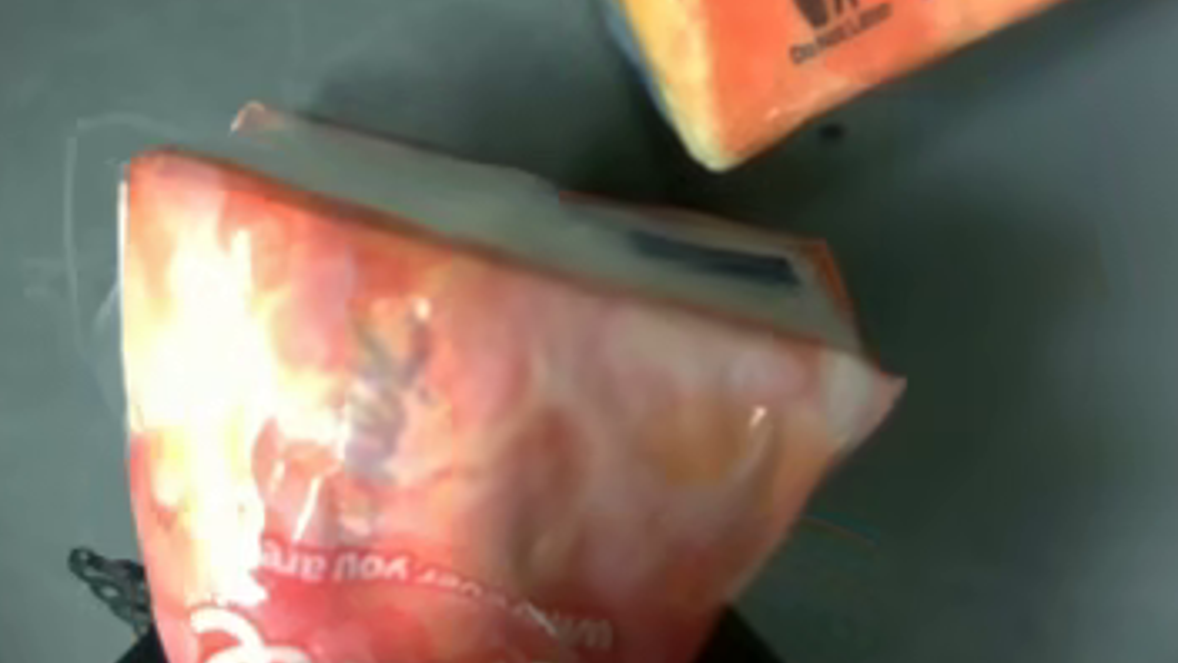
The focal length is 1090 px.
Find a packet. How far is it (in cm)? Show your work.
Location: (507, 393)
Opposite edges: (132, 485), (811, 485)
Span in pixels = 811 - 132 = 679 px
Real span: about 4.4 cm
Depth = focal length * real span / span in pixels = 1090 * 4.4 / 679 = 7.1 cm
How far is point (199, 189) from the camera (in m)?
0.067
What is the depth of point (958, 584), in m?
0.105
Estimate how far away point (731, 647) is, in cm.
7.8
